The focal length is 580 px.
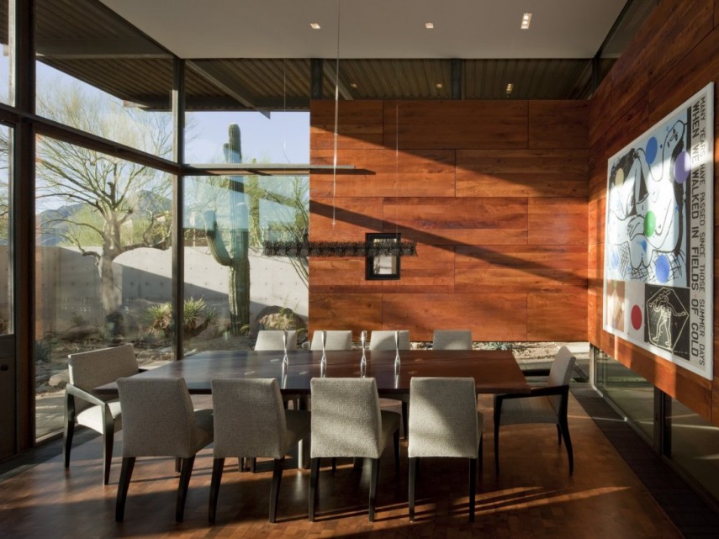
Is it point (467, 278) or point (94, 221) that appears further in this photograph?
point (467, 278)

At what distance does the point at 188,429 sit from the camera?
3888 millimetres

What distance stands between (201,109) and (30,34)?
9.63 ft

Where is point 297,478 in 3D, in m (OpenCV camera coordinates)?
(-0.50, 1.68, 4.67)

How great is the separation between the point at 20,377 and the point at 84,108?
284 cm

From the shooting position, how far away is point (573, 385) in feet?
25.4

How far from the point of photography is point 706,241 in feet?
11.6

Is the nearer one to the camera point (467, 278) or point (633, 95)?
point (633, 95)

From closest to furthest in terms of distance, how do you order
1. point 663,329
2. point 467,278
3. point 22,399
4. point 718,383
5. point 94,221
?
point 718,383 < point 663,329 < point 22,399 < point 94,221 < point 467,278

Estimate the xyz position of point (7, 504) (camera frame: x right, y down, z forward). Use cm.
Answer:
(-250, 167, 416)

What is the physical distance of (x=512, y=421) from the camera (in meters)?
4.77

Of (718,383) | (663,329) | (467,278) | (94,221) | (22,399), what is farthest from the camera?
(467,278)

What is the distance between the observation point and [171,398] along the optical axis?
12.7 ft

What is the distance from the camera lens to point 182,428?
389cm

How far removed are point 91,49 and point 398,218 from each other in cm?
408

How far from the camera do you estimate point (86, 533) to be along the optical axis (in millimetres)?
3695

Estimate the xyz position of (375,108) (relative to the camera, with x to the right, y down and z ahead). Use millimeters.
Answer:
(214, -2158, 7772)

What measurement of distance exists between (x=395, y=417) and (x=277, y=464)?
1.10m

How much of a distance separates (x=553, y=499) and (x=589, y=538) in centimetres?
64

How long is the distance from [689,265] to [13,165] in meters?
5.47

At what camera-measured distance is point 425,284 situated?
25.3 feet

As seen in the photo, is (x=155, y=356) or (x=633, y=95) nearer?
(x=633, y=95)

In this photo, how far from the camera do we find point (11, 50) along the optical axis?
5171mm
